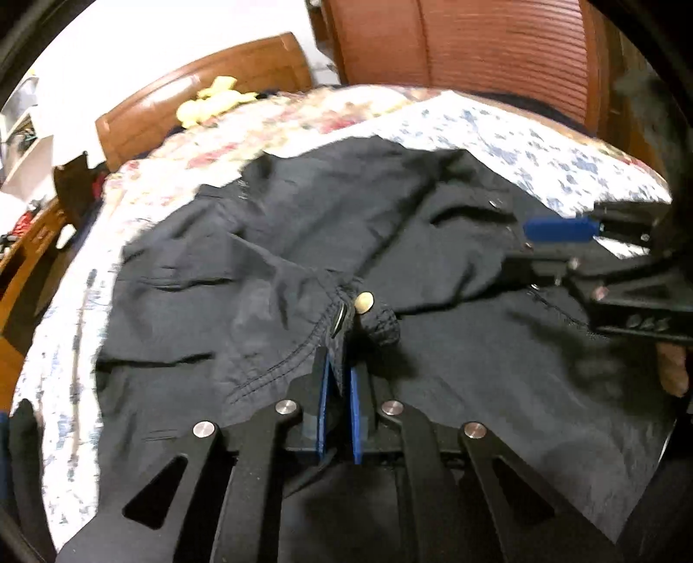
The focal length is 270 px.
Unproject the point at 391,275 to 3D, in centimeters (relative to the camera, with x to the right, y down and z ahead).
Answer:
(3.7, -1.3, 19.6)

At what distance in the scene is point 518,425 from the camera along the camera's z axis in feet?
0.369

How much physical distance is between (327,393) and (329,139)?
0.551 metres

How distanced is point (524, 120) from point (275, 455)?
2.307 ft

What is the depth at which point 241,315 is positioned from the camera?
0.206 meters

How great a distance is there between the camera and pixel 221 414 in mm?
154

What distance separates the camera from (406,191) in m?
0.250

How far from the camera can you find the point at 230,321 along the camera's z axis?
207 millimetres

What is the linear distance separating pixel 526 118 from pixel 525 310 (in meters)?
0.567

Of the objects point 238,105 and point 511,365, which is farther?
point 238,105

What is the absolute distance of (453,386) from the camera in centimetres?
13.8

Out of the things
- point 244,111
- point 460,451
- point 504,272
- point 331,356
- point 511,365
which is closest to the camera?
point 460,451

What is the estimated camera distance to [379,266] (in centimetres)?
20.4

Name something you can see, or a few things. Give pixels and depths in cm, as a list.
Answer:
- pale toggle (364, 302): 13.3 cm

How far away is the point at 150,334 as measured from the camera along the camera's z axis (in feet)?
0.687

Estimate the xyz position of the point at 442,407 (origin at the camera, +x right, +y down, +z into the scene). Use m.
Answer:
(0.055, 0.063, 0.130)

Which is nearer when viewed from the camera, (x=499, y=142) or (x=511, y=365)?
(x=511, y=365)

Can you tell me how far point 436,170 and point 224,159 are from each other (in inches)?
24.02
